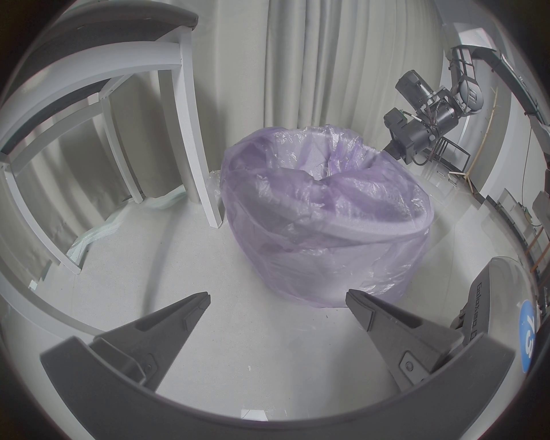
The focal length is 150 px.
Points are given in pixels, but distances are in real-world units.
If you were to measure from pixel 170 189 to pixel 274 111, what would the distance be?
1.445 ft

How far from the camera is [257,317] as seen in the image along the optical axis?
23.3 centimetres

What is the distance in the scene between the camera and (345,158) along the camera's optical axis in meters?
0.239

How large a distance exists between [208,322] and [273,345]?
12.0 centimetres

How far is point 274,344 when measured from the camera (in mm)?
201

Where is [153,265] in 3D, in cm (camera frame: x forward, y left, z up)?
(28.4, 28.5, -10.6)

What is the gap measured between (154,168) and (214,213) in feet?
0.882

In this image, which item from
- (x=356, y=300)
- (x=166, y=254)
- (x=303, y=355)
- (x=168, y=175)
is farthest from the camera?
(x=168, y=175)

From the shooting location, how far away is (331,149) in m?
0.242

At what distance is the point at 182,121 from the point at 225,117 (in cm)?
21.5

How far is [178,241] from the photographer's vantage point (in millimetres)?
337

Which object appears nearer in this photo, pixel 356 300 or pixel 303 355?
pixel 356 300

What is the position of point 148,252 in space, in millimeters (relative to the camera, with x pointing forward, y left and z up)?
(306, 319, -81)

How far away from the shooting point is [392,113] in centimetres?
19.3

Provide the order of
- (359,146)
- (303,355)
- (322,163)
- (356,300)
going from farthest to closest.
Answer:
(322,163), (359,146), (303,355), (356,300)

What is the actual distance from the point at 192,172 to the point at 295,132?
0.208m

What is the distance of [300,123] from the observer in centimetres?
43.9

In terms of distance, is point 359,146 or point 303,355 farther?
point 359,146

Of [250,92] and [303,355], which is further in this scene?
[250,92]

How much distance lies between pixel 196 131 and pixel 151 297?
33.5 cm

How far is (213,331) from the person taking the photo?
0.685ft

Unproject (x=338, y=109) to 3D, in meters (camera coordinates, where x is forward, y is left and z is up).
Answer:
(0.512, -0.276, 0.471)

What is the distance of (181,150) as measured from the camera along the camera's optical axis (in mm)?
309
